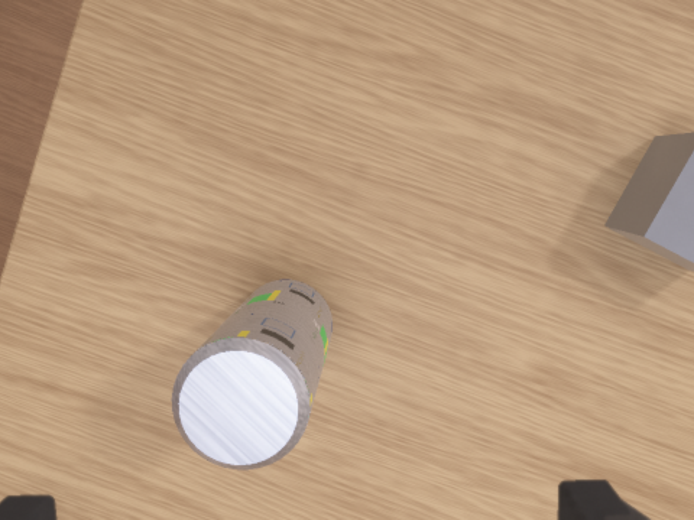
- Is the spot at pixel 276,324 nearer to the camera than the spot at pixel 206,490, or the other way round? Answer in a sentence.
- Pretty sure it's the spot at pixel 276,324.
- Is the spot at pixel 603,205 nearer to the camera than the can located at 255,377, or the other way round? Answer in a sentence.
- Pretty sure it's the can located at 255,377.
- Tell me the distance between the camera and the spot at pixel 437,509. Use cm. Tell me briefly.
- 39.2 centimeters.
- From the camera's point of view, is the spot at pixel 15,425 more than 26 centimeters away?
- Yes.
